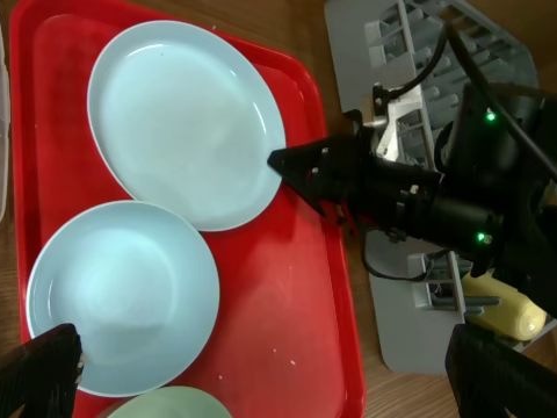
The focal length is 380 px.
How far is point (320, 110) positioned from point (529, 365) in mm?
386

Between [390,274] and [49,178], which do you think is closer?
[49,178]

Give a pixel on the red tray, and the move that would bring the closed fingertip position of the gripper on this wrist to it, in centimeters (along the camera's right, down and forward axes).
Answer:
[301,289], offset (2.6, 4.7, 28.4)

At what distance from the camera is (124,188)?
277 mm

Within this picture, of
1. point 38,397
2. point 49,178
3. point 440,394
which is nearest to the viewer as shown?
point 38,397

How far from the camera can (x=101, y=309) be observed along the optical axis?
25.7cm

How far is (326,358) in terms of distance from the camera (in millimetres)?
385

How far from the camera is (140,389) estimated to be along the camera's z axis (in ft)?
0.731

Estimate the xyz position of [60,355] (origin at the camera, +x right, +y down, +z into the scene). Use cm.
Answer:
(-5.0, 3.4, 8.4)

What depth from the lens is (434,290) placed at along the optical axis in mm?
406

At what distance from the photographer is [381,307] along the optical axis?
17.55 inches

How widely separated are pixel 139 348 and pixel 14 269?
0.097 meters

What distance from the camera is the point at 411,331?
418 millimetres

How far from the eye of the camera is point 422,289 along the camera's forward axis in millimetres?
410

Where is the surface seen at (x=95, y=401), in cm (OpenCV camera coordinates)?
(-12.3, 12.9, 24.7)

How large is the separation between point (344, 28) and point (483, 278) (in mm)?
377

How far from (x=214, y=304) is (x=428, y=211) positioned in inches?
6.75

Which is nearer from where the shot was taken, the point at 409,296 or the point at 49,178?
the point at 49,178
